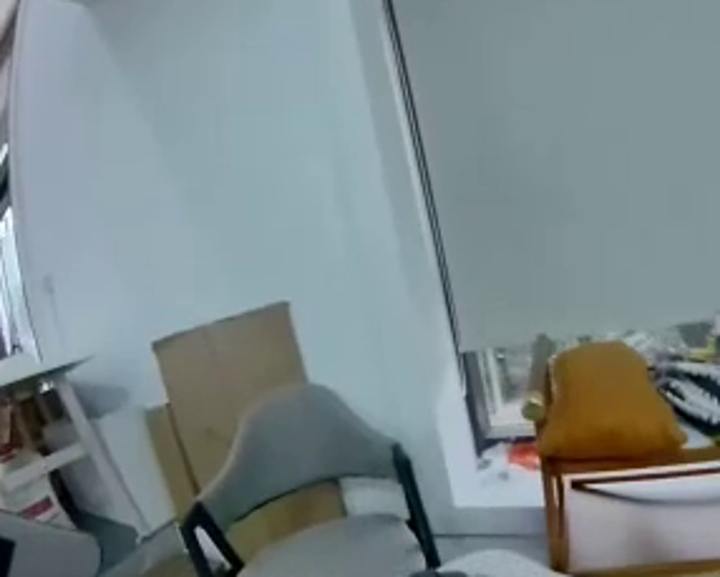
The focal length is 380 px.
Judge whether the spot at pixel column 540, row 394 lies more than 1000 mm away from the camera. No.
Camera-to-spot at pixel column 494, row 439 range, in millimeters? 1022 mm.
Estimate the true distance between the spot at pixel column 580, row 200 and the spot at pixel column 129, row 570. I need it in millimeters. 1889 mm.
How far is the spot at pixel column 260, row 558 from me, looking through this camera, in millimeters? 749 mm.
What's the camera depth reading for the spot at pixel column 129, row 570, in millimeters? 1104 mm.
